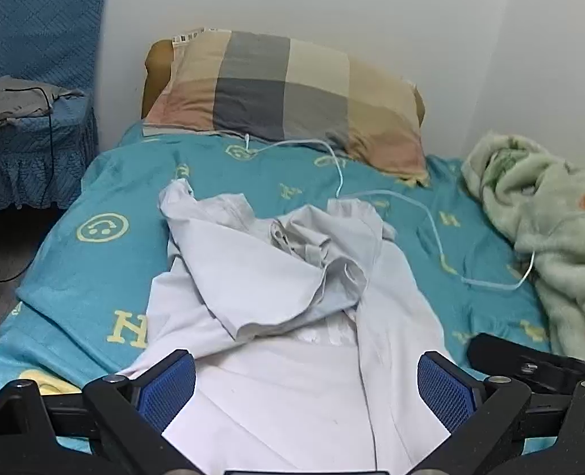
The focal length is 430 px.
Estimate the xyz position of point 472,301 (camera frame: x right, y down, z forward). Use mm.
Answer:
(273, 95, 601)

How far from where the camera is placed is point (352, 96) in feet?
3.554

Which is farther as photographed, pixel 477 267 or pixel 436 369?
pixel 477 267

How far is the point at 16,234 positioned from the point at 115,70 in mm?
590

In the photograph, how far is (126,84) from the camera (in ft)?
3.958

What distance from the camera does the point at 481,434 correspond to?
6.8 cm

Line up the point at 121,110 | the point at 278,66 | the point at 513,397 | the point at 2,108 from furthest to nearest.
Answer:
1. the point at 121,110
2. the point at 278,66
3. the point at 2,108
4. the point at 513,397

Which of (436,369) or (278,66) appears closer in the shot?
(436,369)

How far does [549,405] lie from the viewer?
8.4cm

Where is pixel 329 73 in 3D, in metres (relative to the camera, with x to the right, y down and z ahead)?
(0.095, -0.442, 1.085)

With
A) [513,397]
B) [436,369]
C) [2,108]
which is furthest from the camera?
[2,108]

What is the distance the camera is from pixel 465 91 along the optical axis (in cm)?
138.5

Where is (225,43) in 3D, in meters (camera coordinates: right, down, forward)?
(-0.181, -0.518, 1.044)

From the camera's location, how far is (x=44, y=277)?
0.456m

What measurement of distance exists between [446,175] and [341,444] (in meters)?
0.884

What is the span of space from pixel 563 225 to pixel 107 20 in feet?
4.273

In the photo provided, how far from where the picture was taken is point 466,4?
1222 millimetres

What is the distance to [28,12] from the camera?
3.137ft

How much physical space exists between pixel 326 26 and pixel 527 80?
2.191 feet

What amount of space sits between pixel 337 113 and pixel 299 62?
17.8cm

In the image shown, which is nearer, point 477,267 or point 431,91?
point 477,267

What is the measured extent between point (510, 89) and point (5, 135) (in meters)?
1.485

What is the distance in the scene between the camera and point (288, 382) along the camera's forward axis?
364mm
